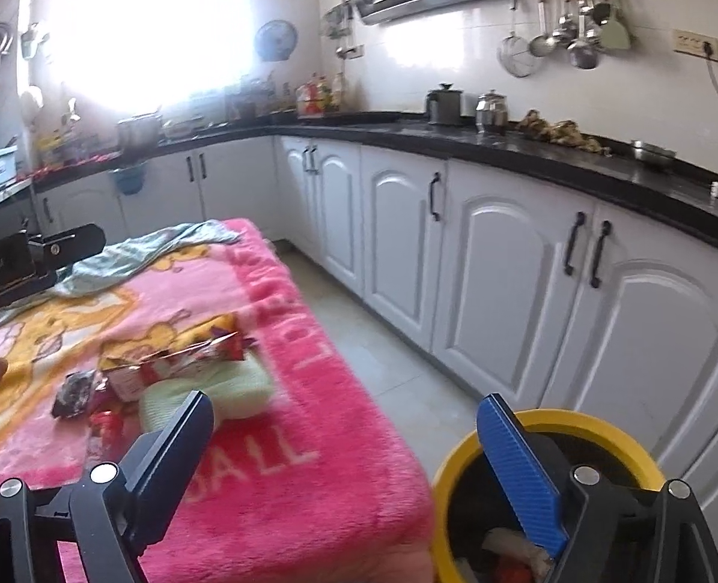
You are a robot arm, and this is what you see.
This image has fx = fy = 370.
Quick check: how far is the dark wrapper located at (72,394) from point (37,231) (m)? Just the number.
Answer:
1.561
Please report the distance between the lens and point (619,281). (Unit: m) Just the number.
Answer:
0.527
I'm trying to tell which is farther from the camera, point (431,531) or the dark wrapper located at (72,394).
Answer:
dark wrapper located at (72,394)
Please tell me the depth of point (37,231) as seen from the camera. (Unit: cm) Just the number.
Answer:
122.6
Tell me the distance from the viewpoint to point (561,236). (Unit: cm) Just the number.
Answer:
61.9
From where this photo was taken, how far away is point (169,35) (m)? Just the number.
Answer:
1.598
